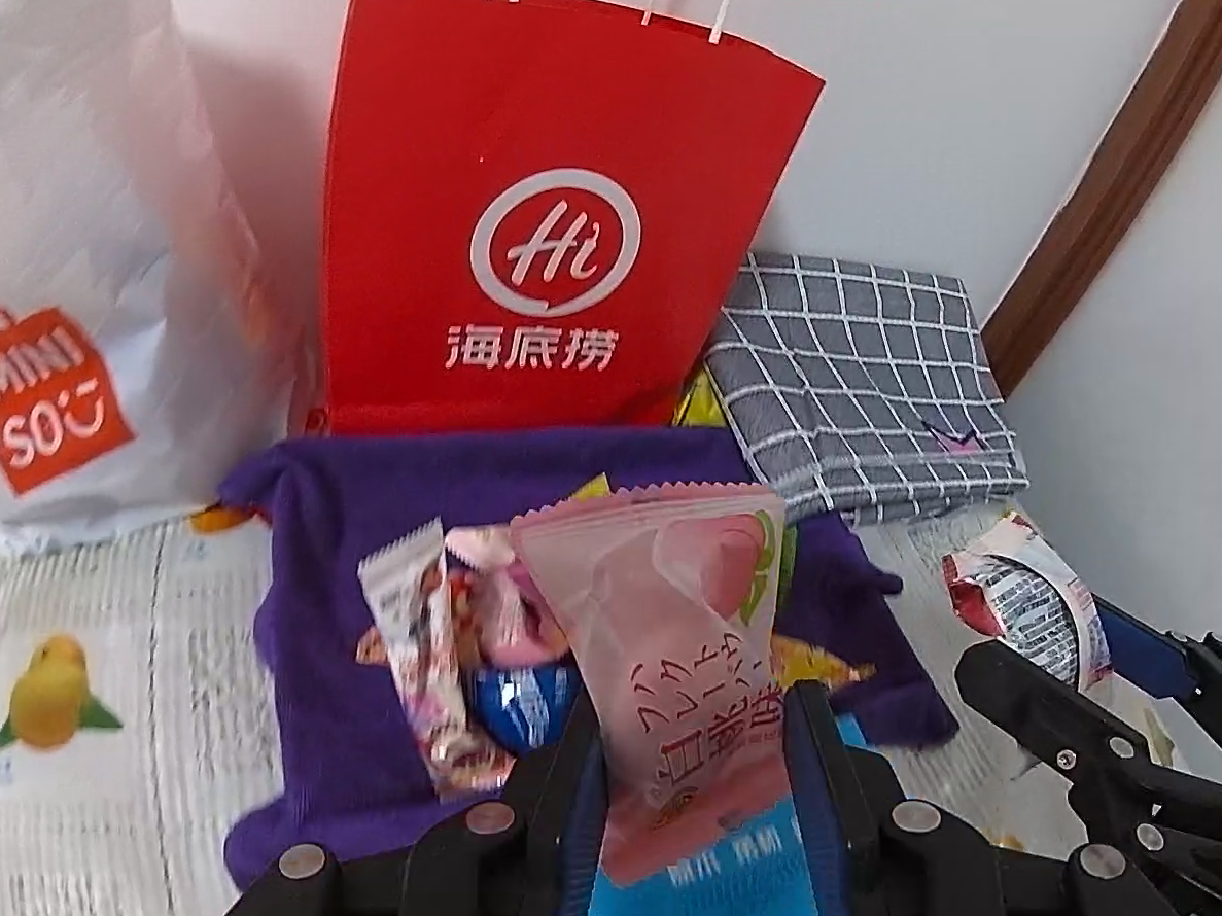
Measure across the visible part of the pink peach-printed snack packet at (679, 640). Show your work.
Actual span ≈ 6.4 cm
Edge pixels: (638, 491), (732, 826)
Span in pixels = √((732 - 638)² + (826 - 491)²) = 348 px
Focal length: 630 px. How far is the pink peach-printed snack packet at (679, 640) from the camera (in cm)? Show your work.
Distance from the camera = focal length × actual span / span in pixels = 630 × 6.4 / 348 = 11.6 cm
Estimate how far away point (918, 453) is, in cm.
46.5
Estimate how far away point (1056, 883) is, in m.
0.06
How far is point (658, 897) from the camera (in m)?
0.20
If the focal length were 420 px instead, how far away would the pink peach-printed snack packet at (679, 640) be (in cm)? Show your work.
Distance from the camera = focal length × actual span / span in pixels = 420 × 6.4 / 348 = 7.7 cm
